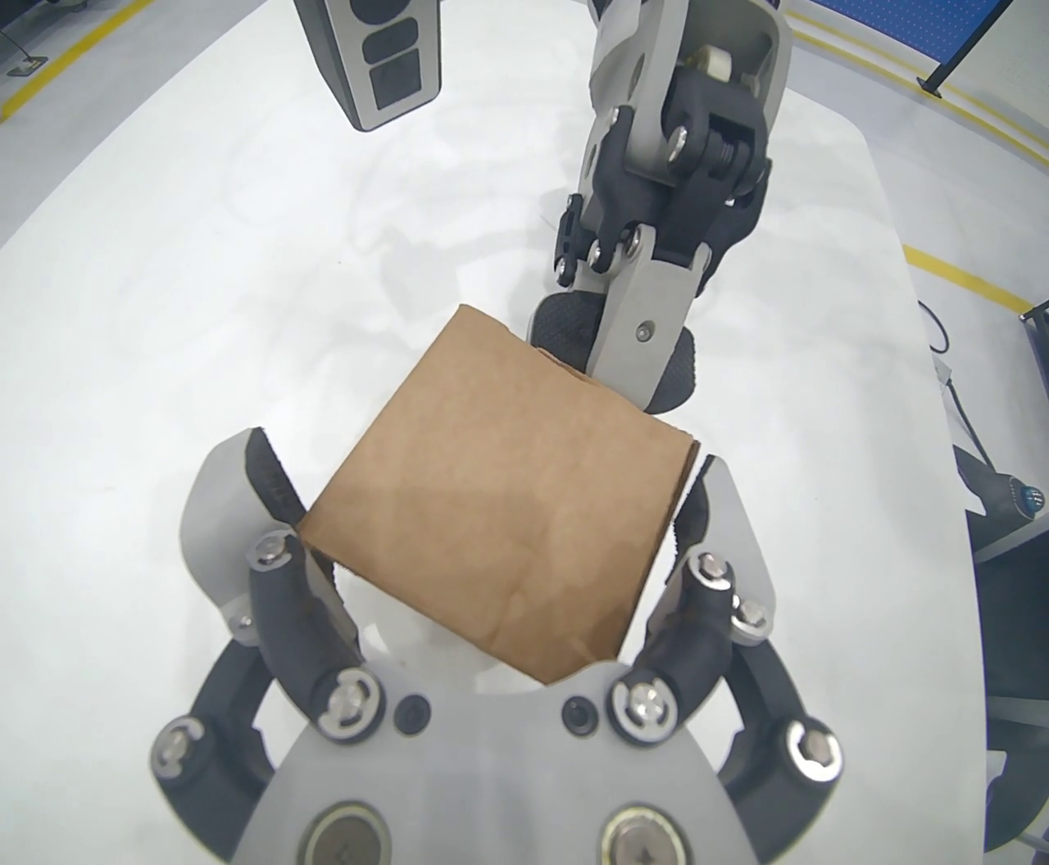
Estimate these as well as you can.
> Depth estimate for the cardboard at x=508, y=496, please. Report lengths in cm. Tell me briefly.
10 centimeters, roughly.
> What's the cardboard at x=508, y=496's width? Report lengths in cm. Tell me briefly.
Roughly 8 centimeters.
